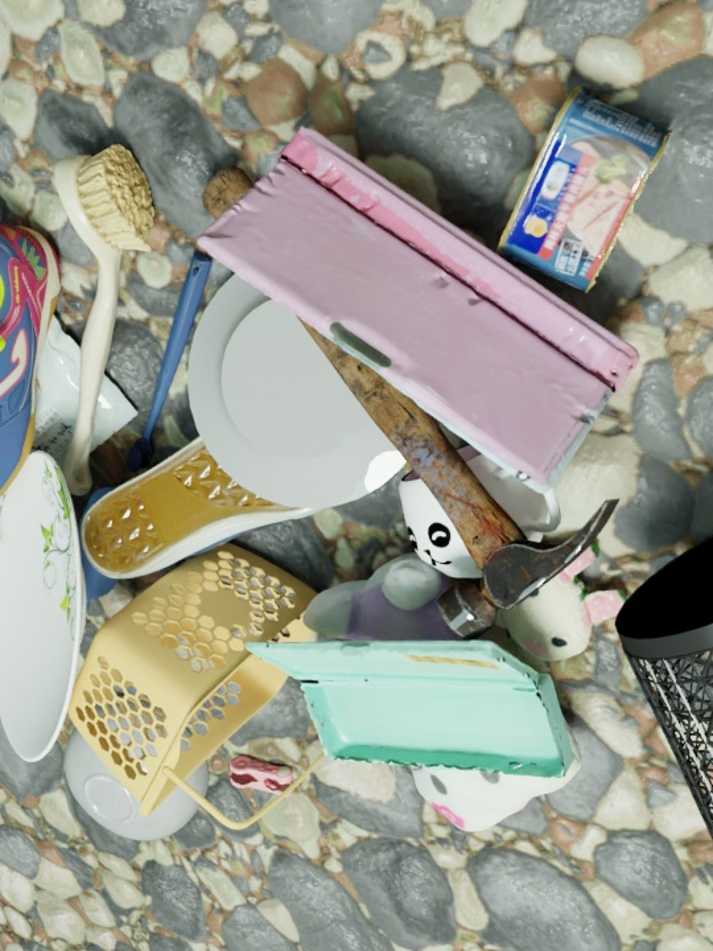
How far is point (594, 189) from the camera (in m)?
0.65
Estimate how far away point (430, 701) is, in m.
0.76
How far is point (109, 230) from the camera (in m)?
0.84
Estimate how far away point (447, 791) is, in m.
0.81
